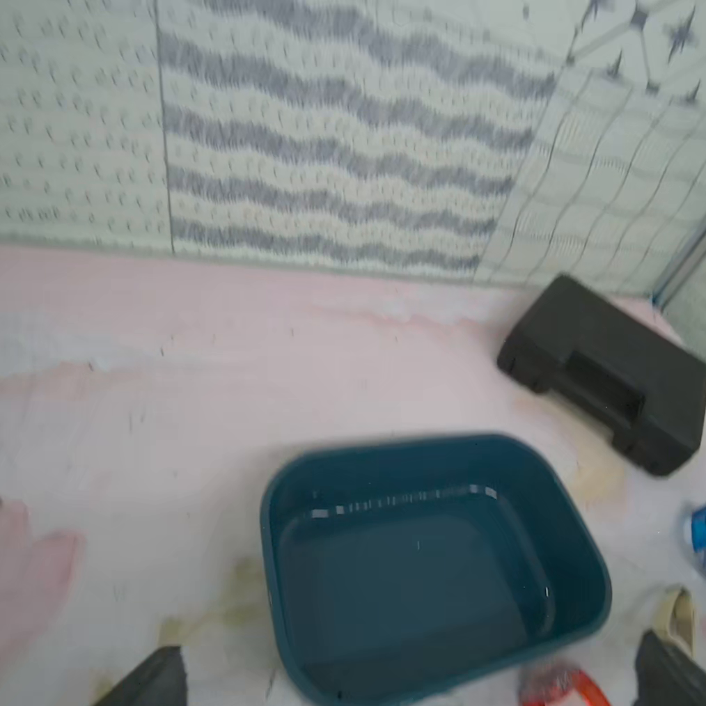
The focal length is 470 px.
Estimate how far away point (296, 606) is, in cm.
32.6
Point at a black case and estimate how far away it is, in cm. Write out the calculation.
Pixel: (578, 349)
Edge pixels: (524, 315), (702, 434)
Apparent size = sqrt((702 - 524)**2 + (434 - 315)**2) = 214 px
Real size ~ 21.7 cm
Distance from the camera = focal length * real size / apparent size = 470 * 21.7 / 214 = 47.7 cm
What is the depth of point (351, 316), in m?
0.535
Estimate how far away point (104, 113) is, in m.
0.441
